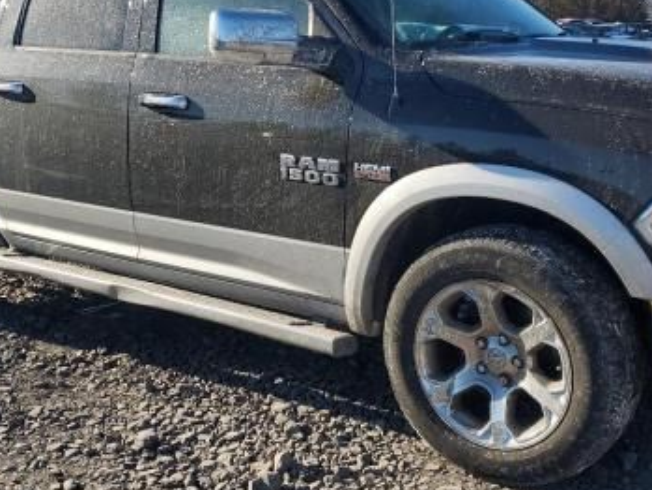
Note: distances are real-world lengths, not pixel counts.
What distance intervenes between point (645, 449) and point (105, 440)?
6.78 ft

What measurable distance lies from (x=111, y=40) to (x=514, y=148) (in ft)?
6.66

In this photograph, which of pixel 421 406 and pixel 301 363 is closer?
pixel 421 406

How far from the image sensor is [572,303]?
2906mm

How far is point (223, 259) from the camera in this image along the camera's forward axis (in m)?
3.80

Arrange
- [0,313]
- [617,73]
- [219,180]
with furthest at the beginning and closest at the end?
1. [0,313]
2. [219,180]
3. [617,73]

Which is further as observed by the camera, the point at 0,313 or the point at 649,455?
the point at 0,313

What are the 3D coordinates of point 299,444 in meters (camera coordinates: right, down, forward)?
(-0.10, 0.76, 3.56)

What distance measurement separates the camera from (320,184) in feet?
11.2

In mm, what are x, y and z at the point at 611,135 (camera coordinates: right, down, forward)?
(888, -339, 2836)

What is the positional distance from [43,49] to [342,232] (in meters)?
1.92

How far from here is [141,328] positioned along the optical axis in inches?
192

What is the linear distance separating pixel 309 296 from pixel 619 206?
1279mm

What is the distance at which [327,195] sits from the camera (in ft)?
11.2

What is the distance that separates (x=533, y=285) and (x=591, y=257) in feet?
0.73

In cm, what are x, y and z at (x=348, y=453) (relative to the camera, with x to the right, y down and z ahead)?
(9, 78, 349)

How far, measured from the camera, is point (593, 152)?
2859mm

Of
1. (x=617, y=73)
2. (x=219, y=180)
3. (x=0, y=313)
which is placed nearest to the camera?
(x=617, y=73)

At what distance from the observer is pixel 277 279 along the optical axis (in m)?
3.66

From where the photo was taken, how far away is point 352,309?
3.48m

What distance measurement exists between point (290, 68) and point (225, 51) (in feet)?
1.13

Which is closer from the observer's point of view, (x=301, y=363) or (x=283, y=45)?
(x=283, y=45)

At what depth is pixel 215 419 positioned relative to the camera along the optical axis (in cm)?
377
